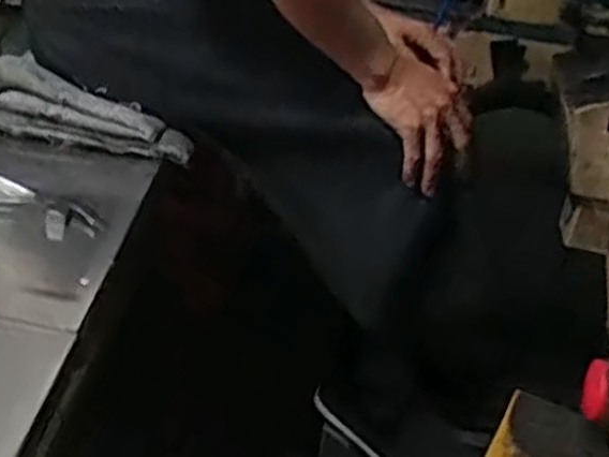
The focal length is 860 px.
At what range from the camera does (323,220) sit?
3.704ft

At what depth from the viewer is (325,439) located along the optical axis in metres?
1.289

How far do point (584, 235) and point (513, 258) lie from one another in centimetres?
13.3

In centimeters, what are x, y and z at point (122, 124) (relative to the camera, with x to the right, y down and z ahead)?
(-20.1, -11.5, 94.3)

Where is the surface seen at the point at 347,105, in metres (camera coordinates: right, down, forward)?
(0.049, -0.139, 0.971)

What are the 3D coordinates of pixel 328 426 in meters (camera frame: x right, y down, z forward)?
(0.036, 0.298, 1.295)

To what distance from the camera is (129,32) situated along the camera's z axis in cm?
95.6

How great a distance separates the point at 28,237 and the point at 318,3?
14.58 inches

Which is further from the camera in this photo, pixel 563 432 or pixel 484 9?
pixel 484 9

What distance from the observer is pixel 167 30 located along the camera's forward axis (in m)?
0.933

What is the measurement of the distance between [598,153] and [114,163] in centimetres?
65.9

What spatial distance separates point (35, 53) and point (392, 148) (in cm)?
45.0

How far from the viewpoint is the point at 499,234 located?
1179 millimetres

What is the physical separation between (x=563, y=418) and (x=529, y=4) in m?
0.784

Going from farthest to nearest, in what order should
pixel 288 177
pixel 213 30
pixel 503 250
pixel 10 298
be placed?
1. pixel 503 250
2. pixel 288 177
3. pixel 213 30
4. pixel 10 298

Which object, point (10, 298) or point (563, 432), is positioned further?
point (563, 432)

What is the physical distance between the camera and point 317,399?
1.300m

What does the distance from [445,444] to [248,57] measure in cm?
66.0

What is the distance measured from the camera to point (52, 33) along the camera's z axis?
994 mm

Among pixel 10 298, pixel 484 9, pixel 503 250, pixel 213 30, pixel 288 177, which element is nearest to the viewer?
pixel 10 298

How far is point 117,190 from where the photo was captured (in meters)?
0.994

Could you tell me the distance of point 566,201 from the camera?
122.9 centimetres

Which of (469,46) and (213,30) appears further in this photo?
(469,46)
